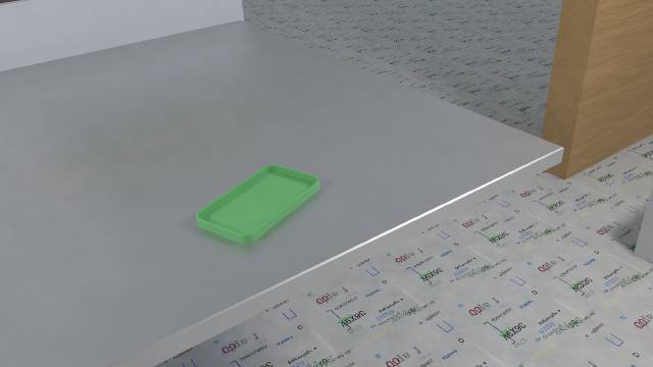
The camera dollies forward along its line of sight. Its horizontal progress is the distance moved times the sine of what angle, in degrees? Roughly 60 degrees.
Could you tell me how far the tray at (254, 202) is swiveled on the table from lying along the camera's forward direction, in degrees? Roughly 35 degrees.
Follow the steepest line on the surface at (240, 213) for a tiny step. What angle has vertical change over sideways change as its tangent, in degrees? Roughly 0 degrees.
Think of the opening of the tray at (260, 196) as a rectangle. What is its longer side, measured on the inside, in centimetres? Roughly 17 centimeters.
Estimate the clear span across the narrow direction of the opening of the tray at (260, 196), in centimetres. Roughly 9 centimeters.
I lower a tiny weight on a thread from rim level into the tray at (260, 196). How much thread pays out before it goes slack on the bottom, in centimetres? Roughly 1 centimeter.
